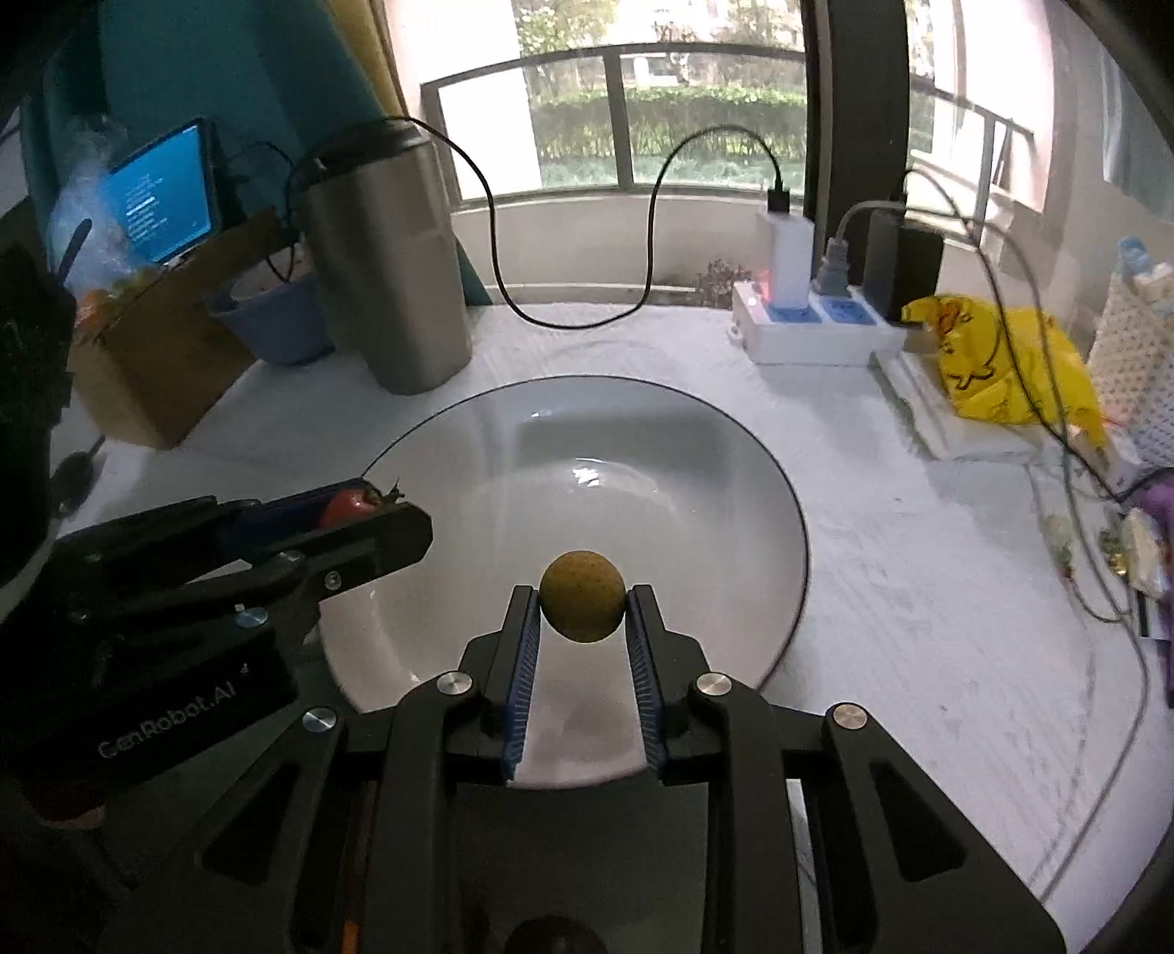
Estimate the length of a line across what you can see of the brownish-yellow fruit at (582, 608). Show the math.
Physical size ≈ 2.5 cm
Edges: (582, 550), (582, 643)
Apparent size = 643 - 550 = 93 px
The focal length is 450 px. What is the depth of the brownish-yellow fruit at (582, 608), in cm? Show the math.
Distance = focal length * physical size / apparent size = 450 * 2.5 / 93 = 12.1 cm
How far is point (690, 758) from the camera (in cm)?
6.4
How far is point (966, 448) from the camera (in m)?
0.166
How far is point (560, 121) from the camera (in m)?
1.337
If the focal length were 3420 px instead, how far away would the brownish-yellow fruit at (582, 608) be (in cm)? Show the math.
Distance = focal length * physical size / apparent size = 3420 * 2.5 / 93 = 91.9 cm
